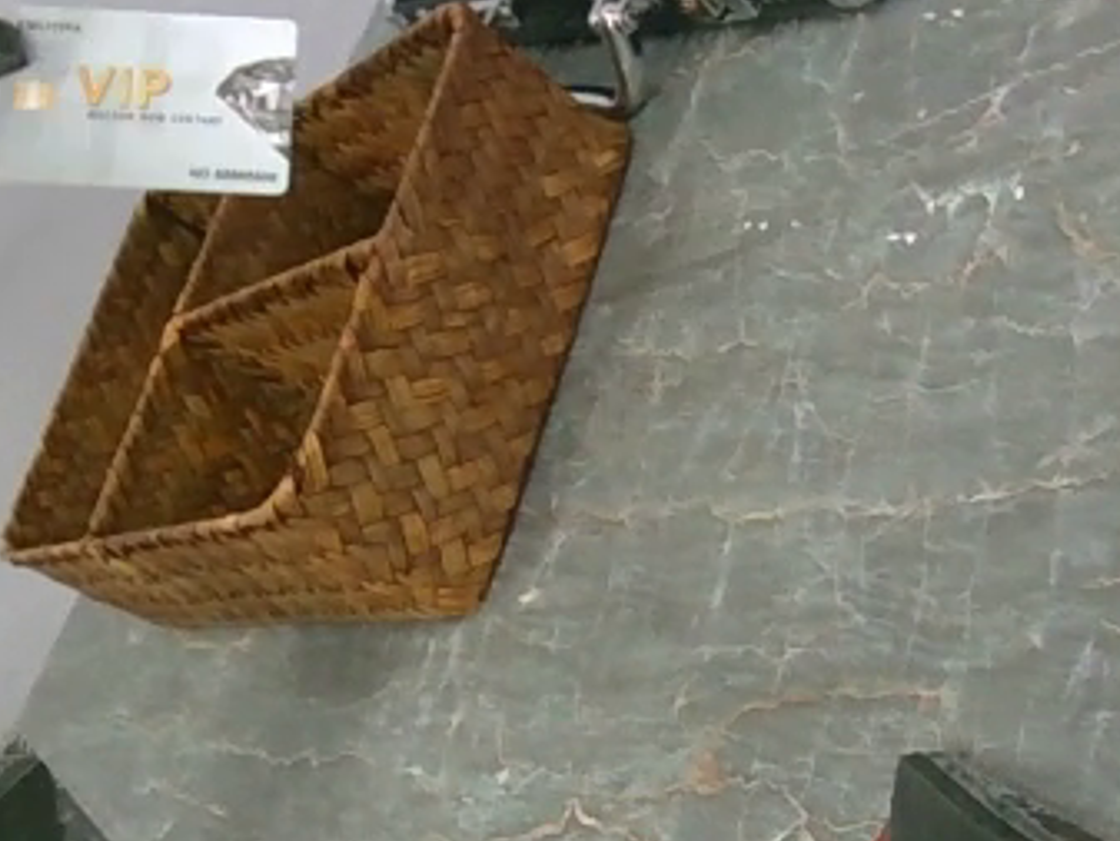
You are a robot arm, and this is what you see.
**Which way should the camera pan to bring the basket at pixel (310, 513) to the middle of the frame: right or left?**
Left.

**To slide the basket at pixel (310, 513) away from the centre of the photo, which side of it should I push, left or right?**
Right.

